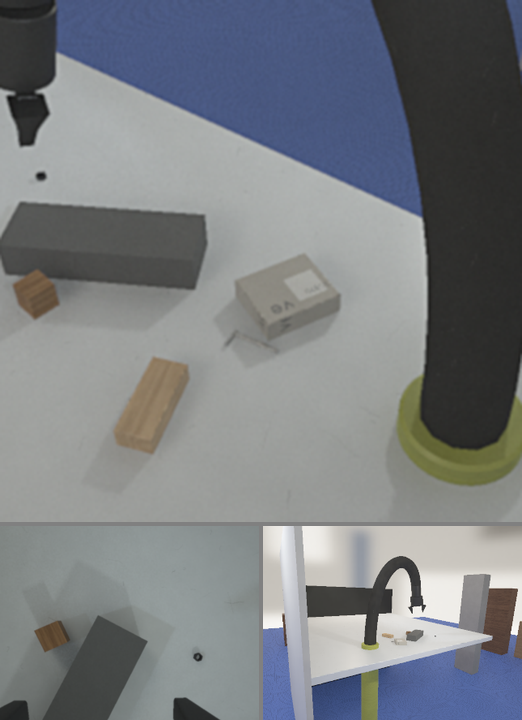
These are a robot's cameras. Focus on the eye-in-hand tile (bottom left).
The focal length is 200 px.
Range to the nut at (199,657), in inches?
10.0
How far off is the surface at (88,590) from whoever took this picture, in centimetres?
23.2
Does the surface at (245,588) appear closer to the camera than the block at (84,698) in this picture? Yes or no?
No.
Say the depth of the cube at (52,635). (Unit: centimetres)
20.2
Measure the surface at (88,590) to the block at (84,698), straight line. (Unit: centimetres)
11.9
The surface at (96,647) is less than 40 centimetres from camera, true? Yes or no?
Yes.
